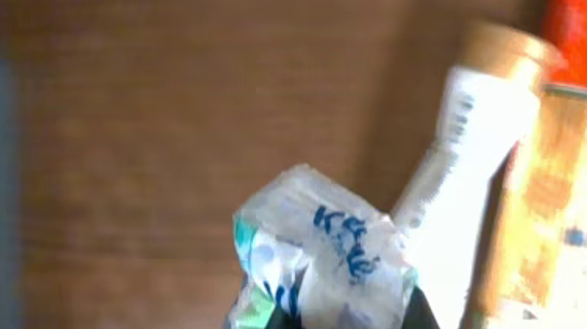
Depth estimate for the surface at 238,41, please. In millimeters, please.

Depth: 328 mm.

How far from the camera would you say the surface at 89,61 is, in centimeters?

Its depth is about 35.2 cm.

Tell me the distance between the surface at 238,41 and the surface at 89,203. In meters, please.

~0.149 m

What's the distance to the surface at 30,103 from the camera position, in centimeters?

36.4 cm.

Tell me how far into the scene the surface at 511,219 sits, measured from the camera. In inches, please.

10.8 in from the camera.

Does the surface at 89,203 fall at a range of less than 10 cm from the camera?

no

